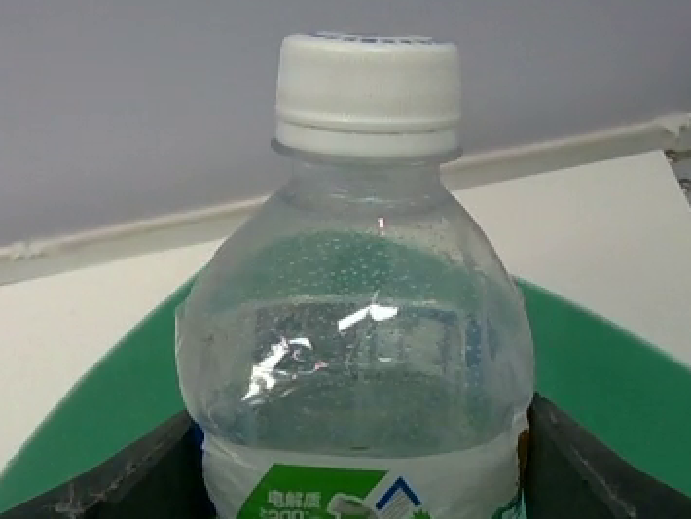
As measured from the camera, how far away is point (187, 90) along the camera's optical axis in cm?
50.6

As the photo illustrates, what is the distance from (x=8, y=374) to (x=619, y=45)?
0.481 metres

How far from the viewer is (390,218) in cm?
13.4

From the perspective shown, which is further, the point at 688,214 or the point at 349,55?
the point at 688,214

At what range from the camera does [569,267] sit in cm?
52.9

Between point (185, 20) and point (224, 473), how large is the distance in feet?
1.287

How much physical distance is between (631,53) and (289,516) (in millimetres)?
502

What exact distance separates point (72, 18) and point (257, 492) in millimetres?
401

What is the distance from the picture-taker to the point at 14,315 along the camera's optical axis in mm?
576

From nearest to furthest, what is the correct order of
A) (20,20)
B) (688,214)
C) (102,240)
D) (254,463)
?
1. (254,463)
2. (20,20)
3. (688,214)
4. (102,240)

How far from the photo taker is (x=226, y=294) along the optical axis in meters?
0.133

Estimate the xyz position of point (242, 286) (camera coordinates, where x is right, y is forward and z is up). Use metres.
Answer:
(-0.017, 0.132, -0.005)

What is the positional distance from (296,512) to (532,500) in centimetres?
4.7

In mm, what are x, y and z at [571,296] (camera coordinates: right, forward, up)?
(154, 515, -25)

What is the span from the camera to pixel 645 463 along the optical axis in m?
0.219

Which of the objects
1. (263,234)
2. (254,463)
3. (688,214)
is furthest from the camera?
(688,214)

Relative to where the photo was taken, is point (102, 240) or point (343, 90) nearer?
point (343, 90)

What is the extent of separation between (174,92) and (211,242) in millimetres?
126

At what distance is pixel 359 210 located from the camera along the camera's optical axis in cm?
13.5

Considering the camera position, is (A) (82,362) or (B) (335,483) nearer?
(B) (335,483)

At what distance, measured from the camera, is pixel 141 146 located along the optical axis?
536 millimetres

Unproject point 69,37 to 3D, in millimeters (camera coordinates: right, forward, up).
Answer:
(-158, 463, 127)

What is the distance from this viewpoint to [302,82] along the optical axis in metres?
0.128
